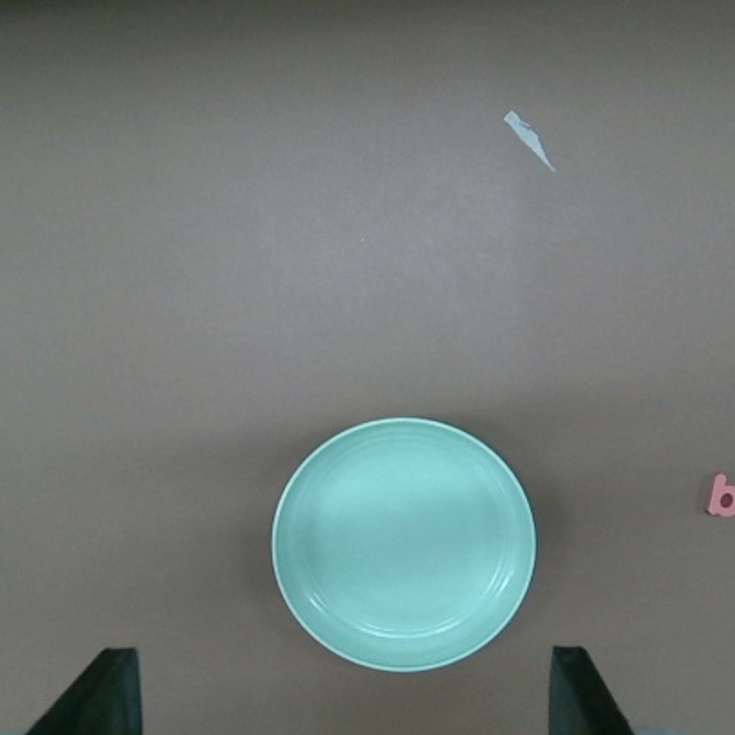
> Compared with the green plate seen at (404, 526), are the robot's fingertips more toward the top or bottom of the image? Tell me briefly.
The robot's fingertips are nearer the bottom of the image than the green plate seen at (404, 526).
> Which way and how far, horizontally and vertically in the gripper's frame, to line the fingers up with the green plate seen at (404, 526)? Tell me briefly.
You'd move 2 cm to the right and 7 cm down.
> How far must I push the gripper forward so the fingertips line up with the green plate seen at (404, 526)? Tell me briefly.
The green plate seen at (404, 526): 37 cm.
